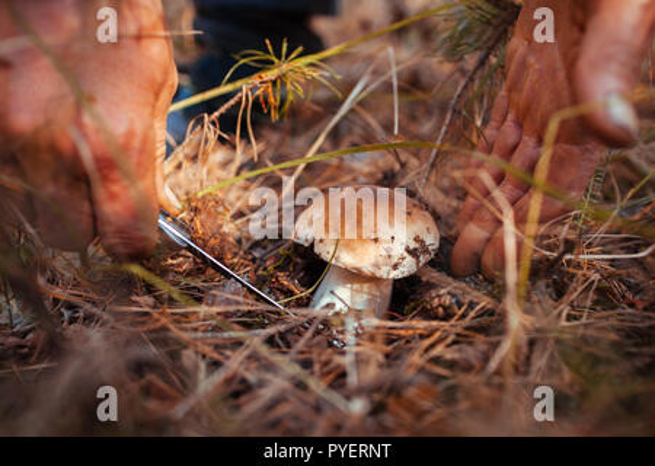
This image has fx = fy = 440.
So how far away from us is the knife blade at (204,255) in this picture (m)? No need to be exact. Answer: Roughly 0.19 m from the viewpoint.
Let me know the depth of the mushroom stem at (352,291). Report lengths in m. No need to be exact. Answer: Estimated at 0.21 m.
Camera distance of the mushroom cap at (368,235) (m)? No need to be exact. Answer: It's about 0.18 m away.
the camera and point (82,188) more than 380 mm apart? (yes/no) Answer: no
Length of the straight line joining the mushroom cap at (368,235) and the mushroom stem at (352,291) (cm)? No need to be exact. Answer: Roughly 4 cm in a straight line.
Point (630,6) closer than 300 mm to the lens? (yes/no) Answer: yes
